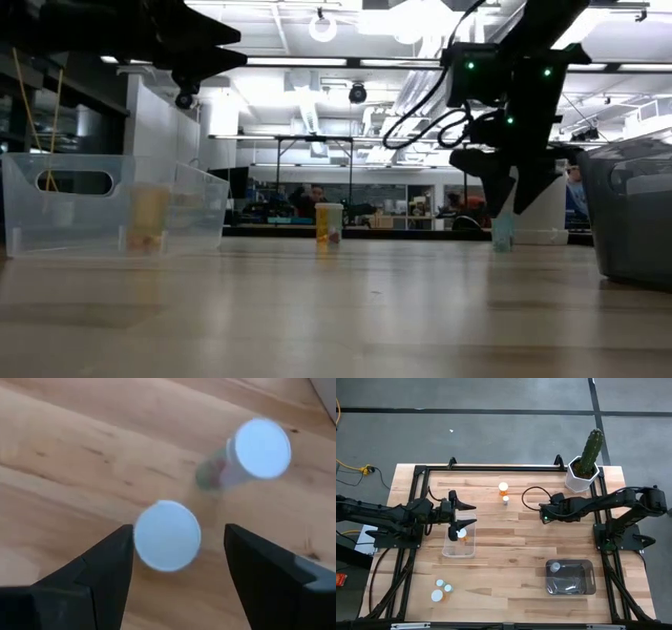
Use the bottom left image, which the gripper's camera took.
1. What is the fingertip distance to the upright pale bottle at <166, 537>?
approx 1.4 cm
